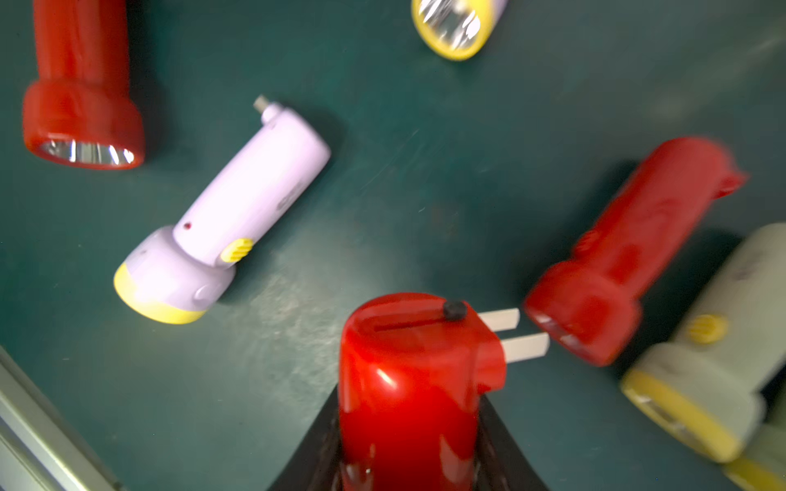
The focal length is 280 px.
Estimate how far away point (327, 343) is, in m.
0.18
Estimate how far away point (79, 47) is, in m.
0.15
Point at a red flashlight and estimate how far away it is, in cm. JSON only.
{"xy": [582, 305], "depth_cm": 13.3}
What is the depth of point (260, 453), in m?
0.18
